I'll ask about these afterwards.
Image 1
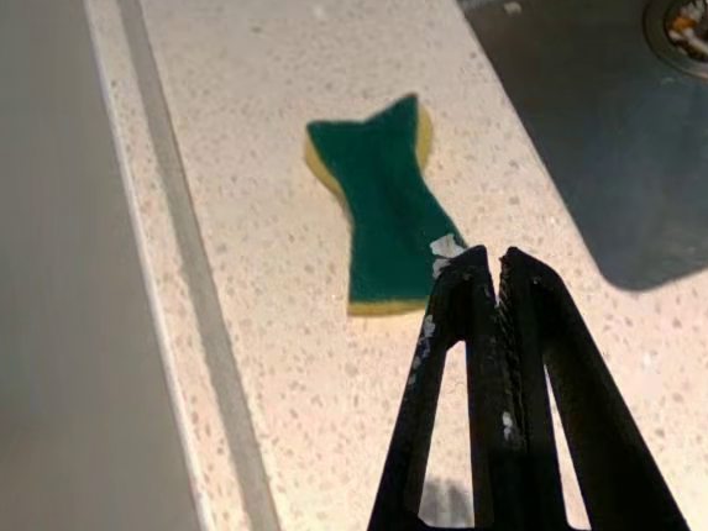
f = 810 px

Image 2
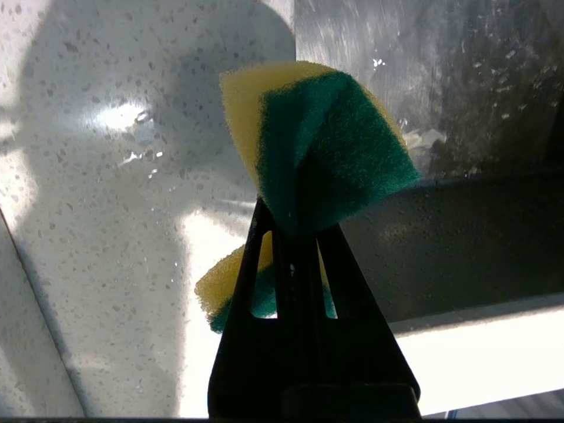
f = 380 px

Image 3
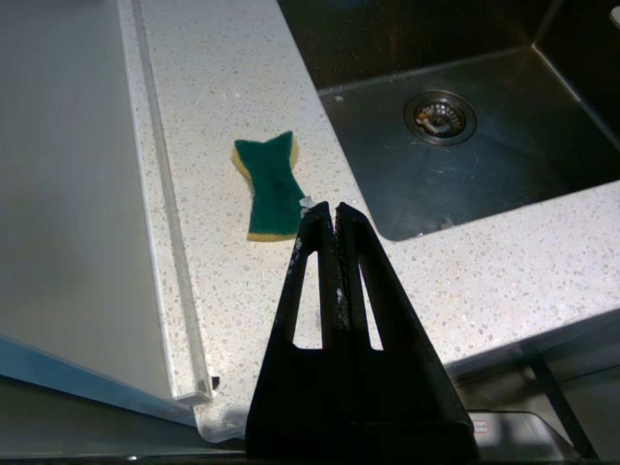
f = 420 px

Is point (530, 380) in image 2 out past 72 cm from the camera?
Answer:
No
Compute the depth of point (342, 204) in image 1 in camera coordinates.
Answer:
Around 36.8 cm
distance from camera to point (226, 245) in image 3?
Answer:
Around 33.9 cm
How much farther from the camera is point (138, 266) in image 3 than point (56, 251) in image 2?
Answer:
5.1 cm
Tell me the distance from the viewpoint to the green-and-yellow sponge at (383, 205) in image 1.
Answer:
Around 34.9 cm
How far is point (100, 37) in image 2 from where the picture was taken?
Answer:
Around 16.5 cm
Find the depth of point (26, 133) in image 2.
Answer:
Around 17.4 cm
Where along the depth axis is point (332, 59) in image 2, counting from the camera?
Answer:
Around 40.6 cm
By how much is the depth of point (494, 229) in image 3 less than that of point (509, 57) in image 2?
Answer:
9.9 cm
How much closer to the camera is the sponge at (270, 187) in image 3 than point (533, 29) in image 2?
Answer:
8.8 cm
